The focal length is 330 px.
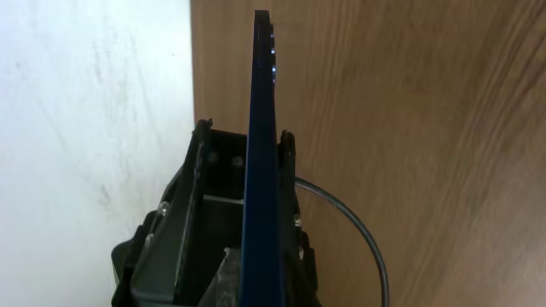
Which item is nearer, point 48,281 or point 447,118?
point 447,118

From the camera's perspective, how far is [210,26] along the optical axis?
0.463 metres

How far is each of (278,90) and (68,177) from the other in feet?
0.982

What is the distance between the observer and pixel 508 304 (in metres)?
0.347

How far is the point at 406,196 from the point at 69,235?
0.456m

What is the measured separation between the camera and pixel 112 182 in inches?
19.47

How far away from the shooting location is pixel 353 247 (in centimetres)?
45.4

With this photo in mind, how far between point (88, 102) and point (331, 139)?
0.308m

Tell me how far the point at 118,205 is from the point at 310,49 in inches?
14.86

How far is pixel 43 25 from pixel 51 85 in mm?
67

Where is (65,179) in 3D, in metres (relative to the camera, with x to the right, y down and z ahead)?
(-0.273, 0.034, 0.433)

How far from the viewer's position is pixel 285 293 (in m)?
0.067

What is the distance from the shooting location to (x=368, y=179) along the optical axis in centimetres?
39.5

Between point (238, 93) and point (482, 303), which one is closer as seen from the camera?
point (482, 303)

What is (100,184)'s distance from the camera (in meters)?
0.480

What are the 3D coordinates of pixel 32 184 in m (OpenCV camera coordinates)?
(-0.295, 0.038, 0.401)

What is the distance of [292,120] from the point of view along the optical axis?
434 mm

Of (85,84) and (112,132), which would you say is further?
(112,132)

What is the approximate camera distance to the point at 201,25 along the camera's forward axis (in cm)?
47.2

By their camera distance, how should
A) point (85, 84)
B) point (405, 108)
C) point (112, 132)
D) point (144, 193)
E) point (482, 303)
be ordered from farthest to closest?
point (144, 193)
point (112, 132)
point (85, 84)
point (482, 303)
point (405, 108)

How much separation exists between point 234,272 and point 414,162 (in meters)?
0.316

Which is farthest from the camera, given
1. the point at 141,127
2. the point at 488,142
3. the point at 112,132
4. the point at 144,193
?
the point at 144,193

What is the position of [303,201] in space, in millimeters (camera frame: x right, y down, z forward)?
(44, 68, 479)
